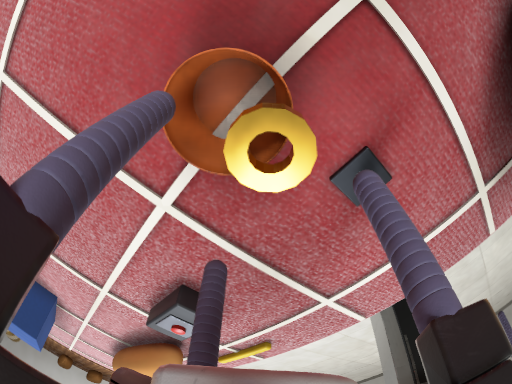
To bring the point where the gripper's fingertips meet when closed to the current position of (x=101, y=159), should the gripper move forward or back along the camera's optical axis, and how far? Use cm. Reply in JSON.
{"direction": "back", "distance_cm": 8.8}

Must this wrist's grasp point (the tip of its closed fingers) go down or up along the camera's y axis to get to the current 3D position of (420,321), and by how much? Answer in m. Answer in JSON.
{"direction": "down", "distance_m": 0.041}

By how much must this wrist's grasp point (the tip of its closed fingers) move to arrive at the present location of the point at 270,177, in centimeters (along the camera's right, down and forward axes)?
(1.3, -0.8, 0.2)

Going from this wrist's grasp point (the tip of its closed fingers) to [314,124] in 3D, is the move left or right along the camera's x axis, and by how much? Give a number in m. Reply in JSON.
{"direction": "right", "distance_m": 0.049}

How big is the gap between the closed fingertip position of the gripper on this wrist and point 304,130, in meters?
0.046

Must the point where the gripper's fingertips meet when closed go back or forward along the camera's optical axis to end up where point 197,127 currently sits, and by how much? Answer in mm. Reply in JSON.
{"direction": "forward", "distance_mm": 35}

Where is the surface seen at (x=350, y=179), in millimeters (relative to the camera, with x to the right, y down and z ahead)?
(81, -11, 202)

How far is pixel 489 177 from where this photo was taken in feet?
0.646

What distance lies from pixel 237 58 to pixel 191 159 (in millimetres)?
78

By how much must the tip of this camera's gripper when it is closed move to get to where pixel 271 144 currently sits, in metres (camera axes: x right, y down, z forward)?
(0.014, -0.031, 0.019)

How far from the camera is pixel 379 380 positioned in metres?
3.383

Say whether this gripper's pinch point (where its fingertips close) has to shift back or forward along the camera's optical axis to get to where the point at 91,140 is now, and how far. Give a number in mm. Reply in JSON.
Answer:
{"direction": "back", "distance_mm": 89}

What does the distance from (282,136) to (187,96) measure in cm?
7.5

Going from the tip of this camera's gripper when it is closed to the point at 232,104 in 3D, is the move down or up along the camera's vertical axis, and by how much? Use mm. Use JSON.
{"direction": "up", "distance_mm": 64}

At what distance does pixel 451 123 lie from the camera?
168 millimetres

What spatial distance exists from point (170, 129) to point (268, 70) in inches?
2.84

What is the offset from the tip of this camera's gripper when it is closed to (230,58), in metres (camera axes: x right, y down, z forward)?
(-0.014, -0.093, 0.015)

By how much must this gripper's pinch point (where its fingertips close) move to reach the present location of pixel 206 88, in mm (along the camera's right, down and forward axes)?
(-32, -75, 28)

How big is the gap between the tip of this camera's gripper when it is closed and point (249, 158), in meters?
0.019

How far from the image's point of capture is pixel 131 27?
0.142 metres
